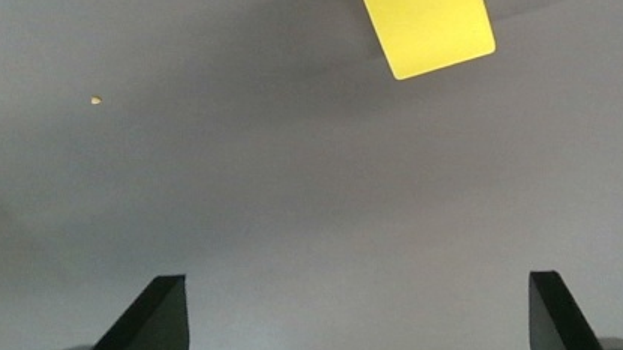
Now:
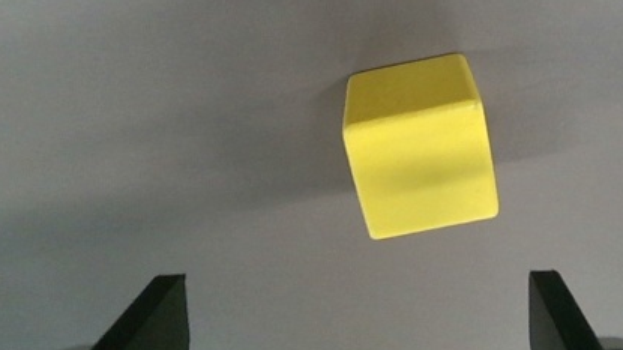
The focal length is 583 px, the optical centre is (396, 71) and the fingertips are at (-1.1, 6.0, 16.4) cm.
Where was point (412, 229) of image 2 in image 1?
[427, 68]
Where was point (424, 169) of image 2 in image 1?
[430, 17]
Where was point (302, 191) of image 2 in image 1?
[340, 57]
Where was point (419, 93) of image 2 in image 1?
out of view
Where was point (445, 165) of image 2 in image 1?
[446, 12]
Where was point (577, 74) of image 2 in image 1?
out of view
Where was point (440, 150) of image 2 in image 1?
[440, 0]
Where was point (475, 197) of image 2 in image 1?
[474, 37]
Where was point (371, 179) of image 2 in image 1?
[389, 29]
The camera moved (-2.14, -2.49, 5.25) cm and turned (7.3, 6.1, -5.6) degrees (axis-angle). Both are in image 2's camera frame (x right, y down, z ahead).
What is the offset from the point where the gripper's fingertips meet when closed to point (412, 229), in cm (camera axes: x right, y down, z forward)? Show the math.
Same point in image 1: (427, 68)
Lens distortion: small
Without the rotation = (427, 68) rotated by (-7.3, -6.1, 5.6) degrees = (361, 143)
Disparity in y = 143 - 229 = -86 px
Pixels from centre = 143 - 71 = 72 px
Depth = (focal length · move down - pixels from centre · move ahead) / disparity = (583 · (-2.49) - 72 · 5.25) / (-86) = (-1451.67 - 378) / (-86) = -1829.67 / (-86) = 21.3 cm
Right of the camera = (x - centre x) · depth / focal length = (412 - 396) · 21.3 / 583 = 0.6 cm
Down from the camera = (y - centre y) · depth / focal length = (229 - 71) · 21.3 / 583 = 5.8 cm
Offset = (right, down, depth) - fingertips = (0.6, 5.8, 21.3) - (-1.1, 6.0, 16.4) = (1.7, -0.2, 4.9) cm
Is that point where the fingertips would close? no
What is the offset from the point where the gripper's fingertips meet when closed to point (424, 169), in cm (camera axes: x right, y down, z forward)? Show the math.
Same point in image 1: (430, 17)
Lens distortion: small
Without the rotation = (430, 17) rotated by (-7.3, -6.1, 5.6) degrees = (369, 92)
Disparity in y = 92 - 169 = -77 px
Pixels from centre = 92 - 71 = 21 px
Depth = (focal length · move down - pixels from centre · move ahead) / disparity = (583 · (-2.49) - 21 · 5.25) / (-77) = (-1451.67 - 110.25) / (-77) = -1561.92 / (-77) = 20.3 cm
Right of the camera = (x - centre x) · depth / focal length = (424 - 396) · 20.3 / 583 = 1.0 cm
Down from the camera = (y - centre y) · depth / focal length = (169 - 71) · 20.3 / 583 = 3.4 cm
Offset = (right, down, depth) - fingertips = (1.0, 3.4, 20.3) - (-1.1, 6.0, 16.4) = (2.1, -2.6, 3.9) cm
Is that point where the fingertips would close? no
